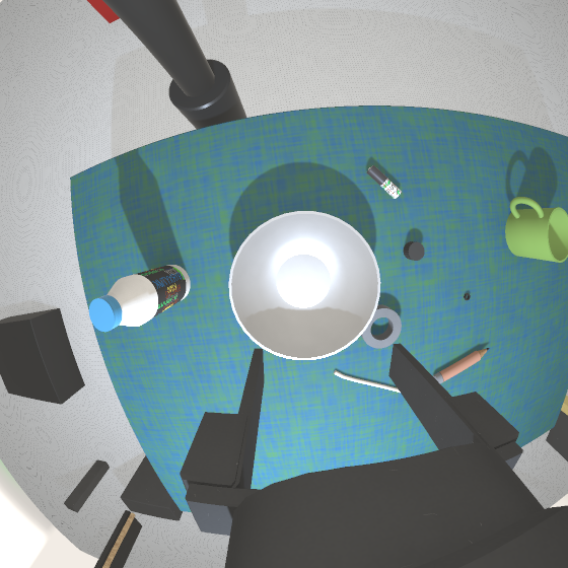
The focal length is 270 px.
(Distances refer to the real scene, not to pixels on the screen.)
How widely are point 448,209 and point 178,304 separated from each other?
15.95 inches

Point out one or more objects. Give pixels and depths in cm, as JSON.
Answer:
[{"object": "battery", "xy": [383, 182], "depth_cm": 30.7}, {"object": "marker", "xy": [459, 365], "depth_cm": 34.7}, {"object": "cap", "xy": [414, 251], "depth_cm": 31.7}, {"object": "bowl", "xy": [304, 285], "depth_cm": 34.2}, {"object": "bottle", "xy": [140, 297], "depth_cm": 22.9}, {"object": "mug", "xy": [535, 231], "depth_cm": 25.7}]

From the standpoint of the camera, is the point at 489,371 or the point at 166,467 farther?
the point at 166,467

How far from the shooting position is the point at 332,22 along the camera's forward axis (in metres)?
0.889

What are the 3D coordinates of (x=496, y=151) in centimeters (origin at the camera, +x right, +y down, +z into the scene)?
(34.1, -21.2, 30.1)

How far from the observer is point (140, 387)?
384mm

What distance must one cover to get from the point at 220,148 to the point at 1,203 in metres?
2.080

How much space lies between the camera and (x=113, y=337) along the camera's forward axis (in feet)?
1.210

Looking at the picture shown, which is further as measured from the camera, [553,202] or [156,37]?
[553,202]

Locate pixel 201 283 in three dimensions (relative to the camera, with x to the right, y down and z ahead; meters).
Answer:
(-0.111, -0.001, 0.350)

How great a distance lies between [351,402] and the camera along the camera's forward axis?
0.376m

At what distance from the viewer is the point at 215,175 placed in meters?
0.324

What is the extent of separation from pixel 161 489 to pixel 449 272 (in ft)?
4.999

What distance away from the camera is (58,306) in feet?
3.887

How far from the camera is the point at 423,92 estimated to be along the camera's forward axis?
3.112 ft

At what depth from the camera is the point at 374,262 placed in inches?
11.12

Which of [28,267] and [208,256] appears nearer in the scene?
[208,256]

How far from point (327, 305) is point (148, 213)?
27.5 centimetres
